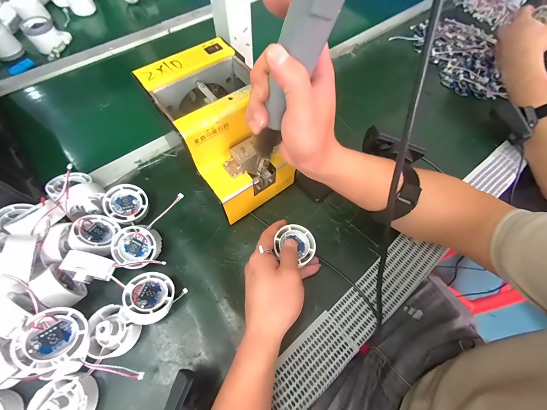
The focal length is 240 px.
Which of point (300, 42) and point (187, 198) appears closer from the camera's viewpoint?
point (300, 42)

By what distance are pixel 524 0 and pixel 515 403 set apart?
3.073ft

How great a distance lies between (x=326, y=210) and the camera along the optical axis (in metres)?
0.372

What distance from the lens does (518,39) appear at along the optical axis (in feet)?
1.404

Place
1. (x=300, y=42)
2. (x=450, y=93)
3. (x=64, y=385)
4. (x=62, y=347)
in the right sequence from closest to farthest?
(x=300, y=42) → (x=62, y=347) → (x=64, y=385) → (x=450, y=93)

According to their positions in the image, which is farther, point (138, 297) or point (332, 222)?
point (332, 222)

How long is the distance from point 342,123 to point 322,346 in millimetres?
377

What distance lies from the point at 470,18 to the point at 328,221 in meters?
0.728

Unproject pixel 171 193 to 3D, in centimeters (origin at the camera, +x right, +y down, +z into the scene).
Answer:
(-15.8, -1.8, 37.3)

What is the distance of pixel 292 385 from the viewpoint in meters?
0.268

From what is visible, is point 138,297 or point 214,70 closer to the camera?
point 138,297

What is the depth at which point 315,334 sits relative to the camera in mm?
295

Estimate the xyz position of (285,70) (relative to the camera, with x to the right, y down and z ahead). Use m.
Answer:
(0.008, -0.094, 0.168)

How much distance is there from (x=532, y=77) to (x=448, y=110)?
0.403 feet

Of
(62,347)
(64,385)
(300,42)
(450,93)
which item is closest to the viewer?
(300,42)

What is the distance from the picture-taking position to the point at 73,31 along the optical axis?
634mm

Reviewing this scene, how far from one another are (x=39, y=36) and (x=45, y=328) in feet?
2.031

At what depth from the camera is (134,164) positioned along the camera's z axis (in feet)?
1.347

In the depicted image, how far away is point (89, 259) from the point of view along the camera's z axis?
11.21 inches

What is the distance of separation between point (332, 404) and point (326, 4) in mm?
528

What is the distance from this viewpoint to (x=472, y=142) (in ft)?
1.530

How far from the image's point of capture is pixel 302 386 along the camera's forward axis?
270mm

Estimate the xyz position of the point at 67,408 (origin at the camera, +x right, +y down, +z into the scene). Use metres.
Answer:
(-0.211, 0.208, 0.246)
